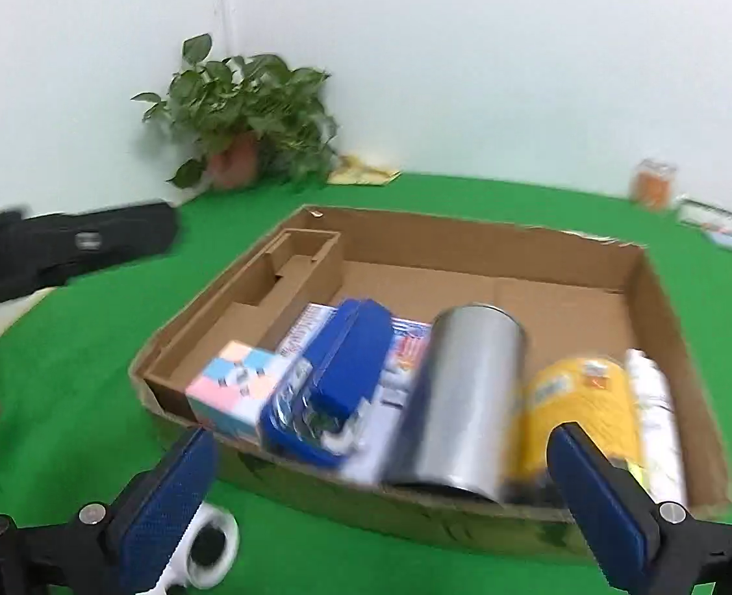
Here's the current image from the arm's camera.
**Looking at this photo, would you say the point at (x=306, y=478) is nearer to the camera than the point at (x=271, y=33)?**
Yes.

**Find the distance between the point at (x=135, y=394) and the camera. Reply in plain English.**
Seen from the camera, the point at (x=135, y=394) lies at a depth of 14.4 inches.

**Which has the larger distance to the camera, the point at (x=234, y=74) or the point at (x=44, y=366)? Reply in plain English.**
Between the point at (x=44, y=366) and the point at (x=234, y=74), the one that lies farther from the camera is the point at (x=234, y=74).

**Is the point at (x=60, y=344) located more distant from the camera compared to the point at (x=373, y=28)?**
No.

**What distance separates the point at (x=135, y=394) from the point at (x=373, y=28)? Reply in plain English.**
A string stretched from the point at (x=135, y=394) to the point at (x=373, y=28) would measure 32.2 inches.

